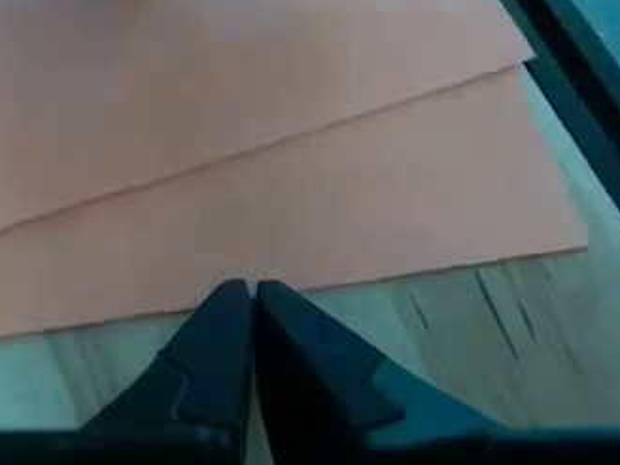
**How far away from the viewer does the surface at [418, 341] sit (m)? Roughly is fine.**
The depth is 0.10 m.

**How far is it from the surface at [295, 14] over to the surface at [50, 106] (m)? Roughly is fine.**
About 0.05 m apart.

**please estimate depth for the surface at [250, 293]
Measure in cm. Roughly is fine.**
About 10 cm from the camera.

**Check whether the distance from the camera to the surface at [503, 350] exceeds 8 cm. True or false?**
True

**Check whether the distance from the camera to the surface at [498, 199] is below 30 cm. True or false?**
True

